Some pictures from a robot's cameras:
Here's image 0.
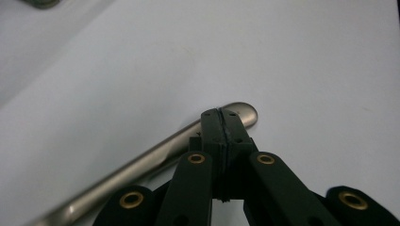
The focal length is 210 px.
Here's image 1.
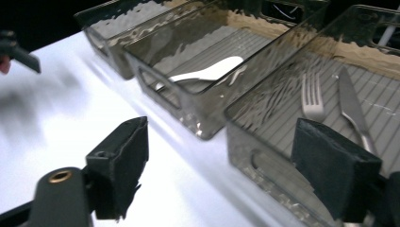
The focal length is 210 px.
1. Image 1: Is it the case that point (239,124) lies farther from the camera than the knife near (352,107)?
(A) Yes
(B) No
B
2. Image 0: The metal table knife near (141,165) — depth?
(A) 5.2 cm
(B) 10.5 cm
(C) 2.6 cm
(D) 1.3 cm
B
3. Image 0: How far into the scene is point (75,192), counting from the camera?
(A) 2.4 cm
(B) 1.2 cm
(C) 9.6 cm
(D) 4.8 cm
C
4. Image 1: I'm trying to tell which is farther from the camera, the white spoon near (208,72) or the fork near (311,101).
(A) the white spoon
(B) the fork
A
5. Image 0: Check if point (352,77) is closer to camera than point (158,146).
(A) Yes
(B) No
B
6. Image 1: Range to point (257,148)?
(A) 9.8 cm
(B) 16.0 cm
B
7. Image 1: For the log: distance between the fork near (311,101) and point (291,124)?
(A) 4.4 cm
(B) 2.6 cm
A
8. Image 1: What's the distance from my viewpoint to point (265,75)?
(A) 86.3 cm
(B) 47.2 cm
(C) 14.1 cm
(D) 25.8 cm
D
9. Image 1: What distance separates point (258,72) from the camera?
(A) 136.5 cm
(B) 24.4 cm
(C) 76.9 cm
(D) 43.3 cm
B
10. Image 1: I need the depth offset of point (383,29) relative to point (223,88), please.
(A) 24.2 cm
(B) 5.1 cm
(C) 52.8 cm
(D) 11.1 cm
B
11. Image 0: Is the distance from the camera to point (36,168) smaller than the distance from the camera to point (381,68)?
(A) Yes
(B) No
A
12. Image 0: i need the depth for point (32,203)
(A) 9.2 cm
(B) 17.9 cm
A
